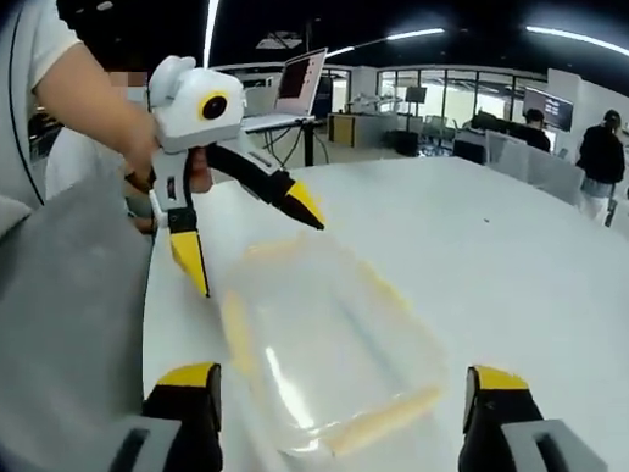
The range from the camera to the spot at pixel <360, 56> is 526.6 cm.
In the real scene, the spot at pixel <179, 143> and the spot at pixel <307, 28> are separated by 94.4 cm, point to point.
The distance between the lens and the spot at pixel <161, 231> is 42.7 cm.
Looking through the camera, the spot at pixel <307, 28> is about 77.1 cm away.
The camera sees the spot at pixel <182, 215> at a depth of 17.7 cm.
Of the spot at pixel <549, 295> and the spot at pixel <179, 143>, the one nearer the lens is the spot at pixel <179, 143>.
